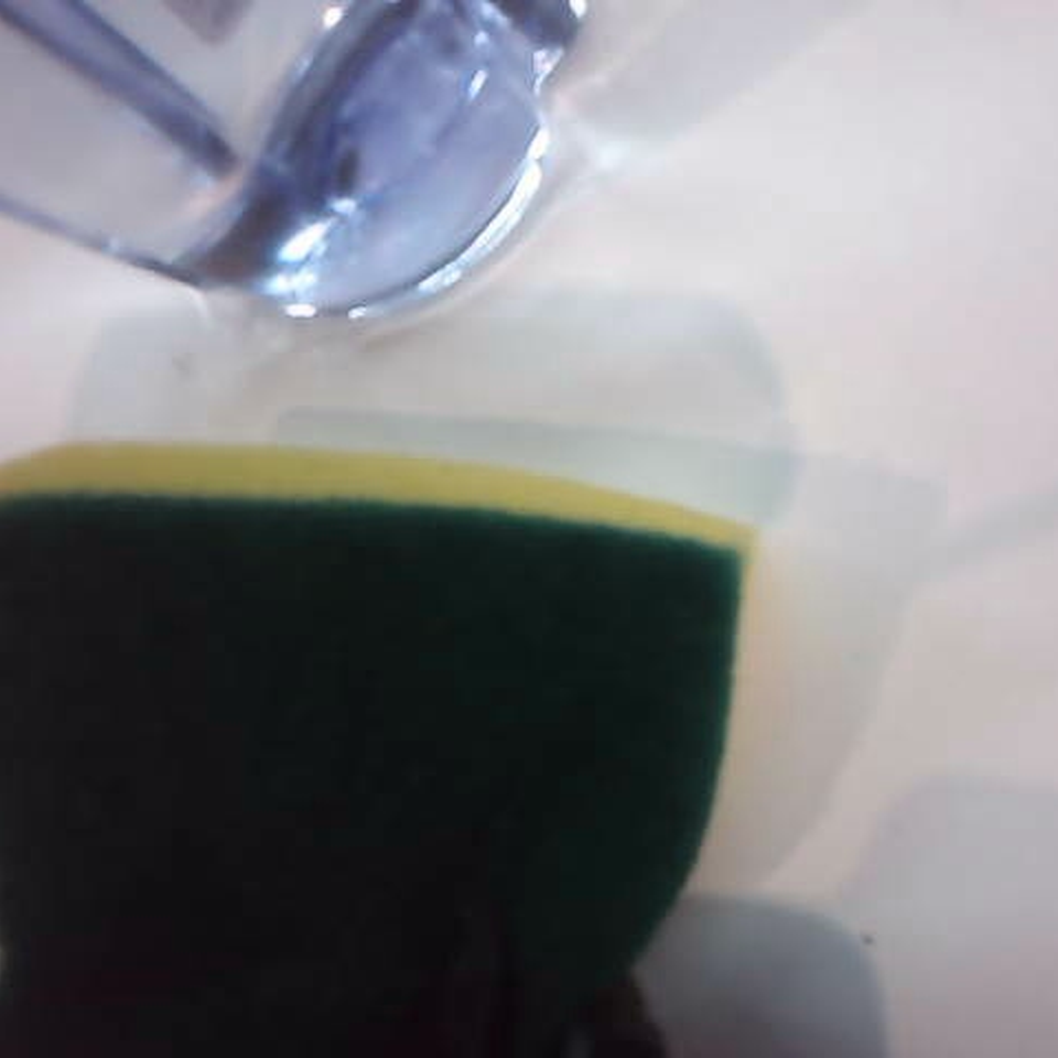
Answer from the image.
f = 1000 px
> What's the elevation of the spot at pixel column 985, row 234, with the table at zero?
0.000 metres.
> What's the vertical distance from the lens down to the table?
0.099 metres.
